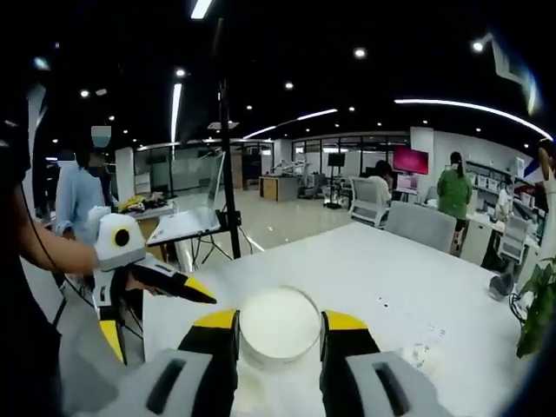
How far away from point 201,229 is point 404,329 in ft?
2.167

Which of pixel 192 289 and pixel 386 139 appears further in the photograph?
pixel 386 139

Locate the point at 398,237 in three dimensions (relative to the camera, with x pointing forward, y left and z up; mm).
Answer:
(867, -667, -75)

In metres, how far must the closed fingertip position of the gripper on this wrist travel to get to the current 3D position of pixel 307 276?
0.478

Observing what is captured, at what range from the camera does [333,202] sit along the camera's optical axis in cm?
492.7

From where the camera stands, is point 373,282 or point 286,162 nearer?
point 373,282

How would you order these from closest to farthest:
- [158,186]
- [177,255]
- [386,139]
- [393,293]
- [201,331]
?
[201,331] < [393,293] < [177,255] < [386,139] < [158,186]

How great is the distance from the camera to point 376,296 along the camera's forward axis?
17.90 inches

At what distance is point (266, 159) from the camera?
604.5cm

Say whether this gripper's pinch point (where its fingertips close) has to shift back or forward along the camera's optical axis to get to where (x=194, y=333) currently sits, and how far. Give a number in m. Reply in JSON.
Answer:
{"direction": "back", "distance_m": 0.060}

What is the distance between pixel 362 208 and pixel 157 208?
2.379 meters

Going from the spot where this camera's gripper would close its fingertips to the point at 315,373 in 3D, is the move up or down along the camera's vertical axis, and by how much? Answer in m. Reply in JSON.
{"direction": "down", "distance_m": 0.225}

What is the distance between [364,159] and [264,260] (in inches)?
231.36

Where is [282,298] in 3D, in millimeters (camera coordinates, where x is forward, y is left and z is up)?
(116, -2, -50)

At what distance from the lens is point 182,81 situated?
1.842 meters

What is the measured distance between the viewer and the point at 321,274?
1.923ft

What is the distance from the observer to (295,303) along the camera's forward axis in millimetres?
113

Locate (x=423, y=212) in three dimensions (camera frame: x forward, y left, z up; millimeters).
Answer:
(791, -810, 67)

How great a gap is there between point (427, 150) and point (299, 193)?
13.659 ft

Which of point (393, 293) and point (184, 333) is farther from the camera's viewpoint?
point (393, 293)

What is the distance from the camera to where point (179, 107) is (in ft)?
9.342

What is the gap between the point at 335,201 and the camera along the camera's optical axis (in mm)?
5134

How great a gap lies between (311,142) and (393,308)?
6.207 metres

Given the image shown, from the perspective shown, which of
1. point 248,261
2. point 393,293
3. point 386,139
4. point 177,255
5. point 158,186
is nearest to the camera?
point 393,293

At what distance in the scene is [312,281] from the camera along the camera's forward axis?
1.825 feet

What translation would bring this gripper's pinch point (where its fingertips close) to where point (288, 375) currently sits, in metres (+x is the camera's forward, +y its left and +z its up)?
(0.126, -0.007, -0.227)

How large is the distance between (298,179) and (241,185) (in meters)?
2.043
